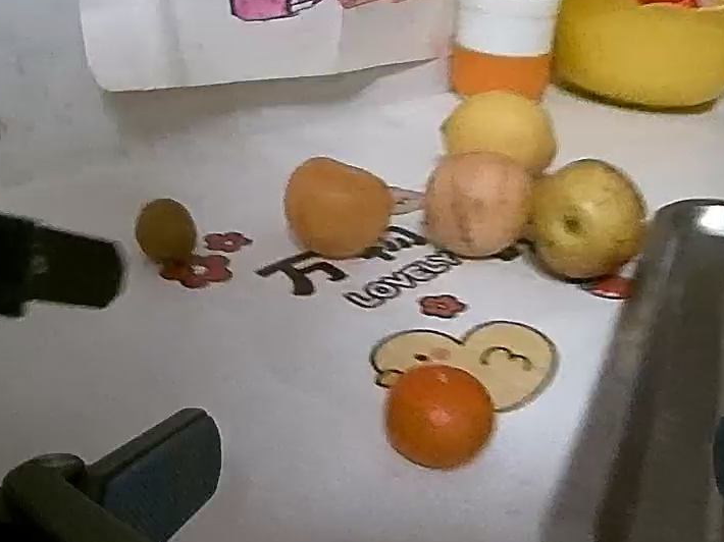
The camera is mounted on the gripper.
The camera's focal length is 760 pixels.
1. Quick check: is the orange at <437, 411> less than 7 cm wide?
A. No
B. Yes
B
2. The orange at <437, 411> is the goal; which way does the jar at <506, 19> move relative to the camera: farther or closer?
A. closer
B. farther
A
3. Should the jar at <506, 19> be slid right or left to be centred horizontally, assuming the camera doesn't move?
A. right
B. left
B
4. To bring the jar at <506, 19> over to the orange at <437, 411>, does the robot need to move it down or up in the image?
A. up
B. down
B
